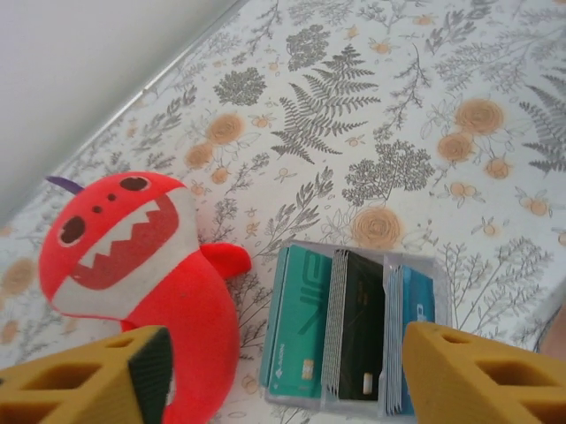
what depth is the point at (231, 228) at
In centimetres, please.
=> About 32.8 centimeters.
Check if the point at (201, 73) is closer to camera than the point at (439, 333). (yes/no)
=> No.
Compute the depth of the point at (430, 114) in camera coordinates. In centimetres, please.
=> About 33.3 centimeters.
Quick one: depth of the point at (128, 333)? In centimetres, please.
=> About 8.6 centimeters.
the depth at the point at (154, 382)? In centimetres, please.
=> About 8.4 centimeters.
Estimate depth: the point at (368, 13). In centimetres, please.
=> About 40.5 centimeters.
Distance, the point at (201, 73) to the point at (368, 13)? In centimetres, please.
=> About 21.1 centimeters.
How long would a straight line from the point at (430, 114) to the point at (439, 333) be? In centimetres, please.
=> About 30.0 centimeters.
